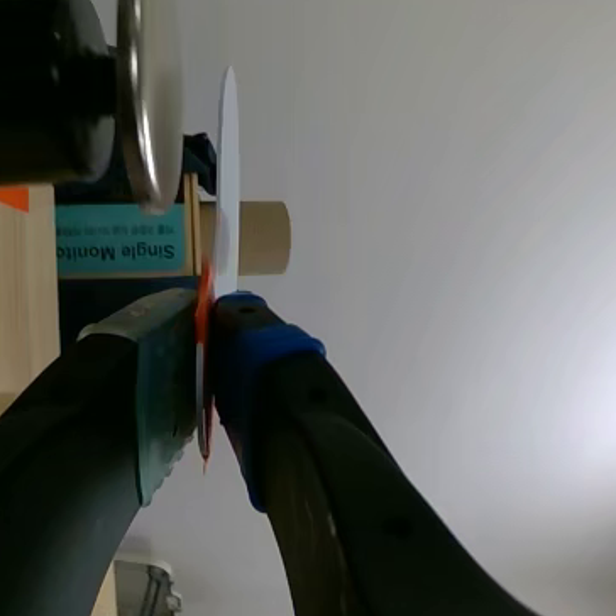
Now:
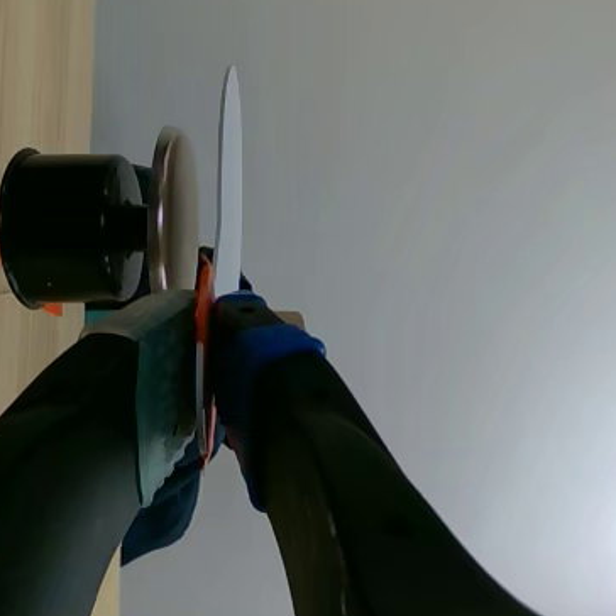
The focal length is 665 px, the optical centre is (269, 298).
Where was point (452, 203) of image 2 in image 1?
[440, 79]
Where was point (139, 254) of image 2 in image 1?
[109, 121]
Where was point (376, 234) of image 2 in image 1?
[359, 114]
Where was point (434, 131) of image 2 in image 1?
out of view
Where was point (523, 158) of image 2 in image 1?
[517, 28]
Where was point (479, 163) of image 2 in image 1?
[470, 34]
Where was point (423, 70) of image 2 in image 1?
out of view
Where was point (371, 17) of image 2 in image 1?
out of view
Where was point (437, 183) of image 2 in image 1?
[424, 57]
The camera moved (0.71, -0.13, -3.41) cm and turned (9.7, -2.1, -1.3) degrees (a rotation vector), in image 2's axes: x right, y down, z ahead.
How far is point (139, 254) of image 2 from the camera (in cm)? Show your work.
In image 1: (109, 121)
Lens distortion: small
With the camera's turn undone = (109, 121) rotated by (-9.7, 2.1, 1.3) degrees = (142, 235)
Shift in y = 235 - 254 = -19 px
Pixels from centre = 235 - 298 = -63 px
Depth = (focal length * move down - pixels from centre * move ahead) / shift = (665 * (-0.13) - (-63) * (-3.41)) / (-19) = (-86.45 - 214.83) / (-19) = -301.28 / (-19) = 15.9 cm
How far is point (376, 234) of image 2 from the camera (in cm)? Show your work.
In image 1: (359, 114)
Lens distortion: small
With the camera's turn undone = (359, 114) rotated by (-9.7, 2.1, 1.3) degrees = (384, 232)
Shift in x = 384 - 376 = 8 px, too small to triangulate
Depth by eye: about 109.3 cm
